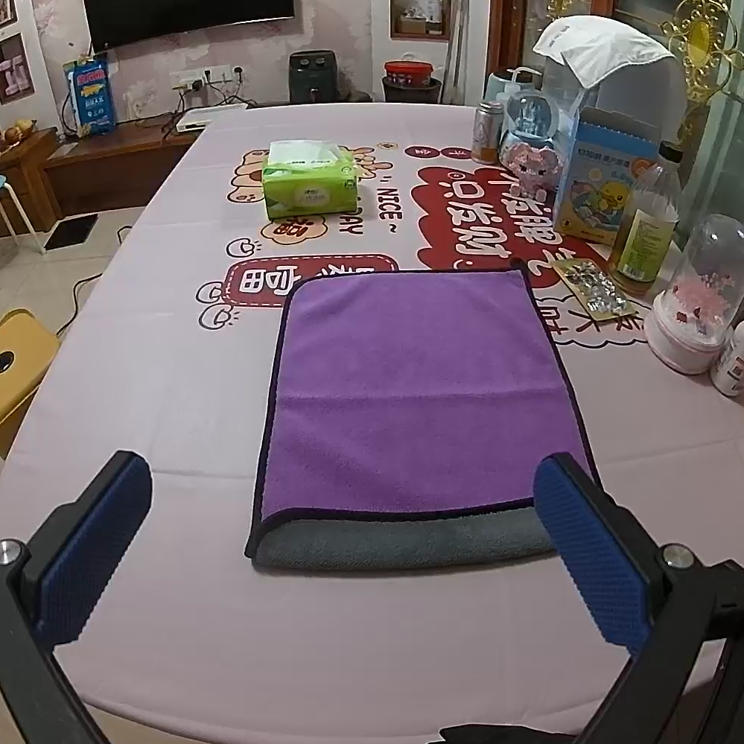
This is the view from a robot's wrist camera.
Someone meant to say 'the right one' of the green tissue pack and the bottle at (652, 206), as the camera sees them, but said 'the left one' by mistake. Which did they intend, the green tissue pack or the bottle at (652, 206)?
the bottle
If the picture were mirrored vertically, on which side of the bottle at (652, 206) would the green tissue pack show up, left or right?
left
